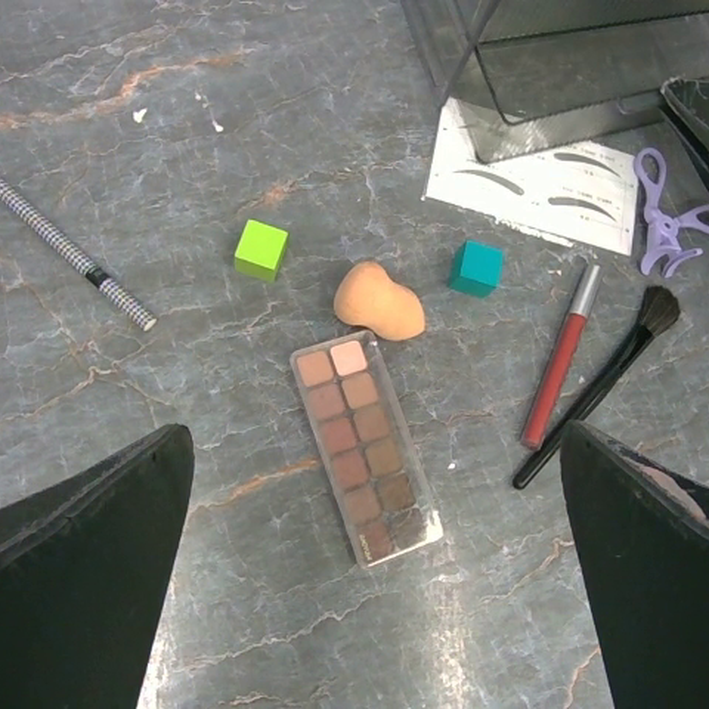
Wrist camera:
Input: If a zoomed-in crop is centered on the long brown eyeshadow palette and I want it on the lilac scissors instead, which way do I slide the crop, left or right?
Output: right
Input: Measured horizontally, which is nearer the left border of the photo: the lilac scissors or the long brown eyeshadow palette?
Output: the long brown eyeshadow palette
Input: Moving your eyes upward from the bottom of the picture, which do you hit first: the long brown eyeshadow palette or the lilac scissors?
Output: the long brown eyeshadow palette
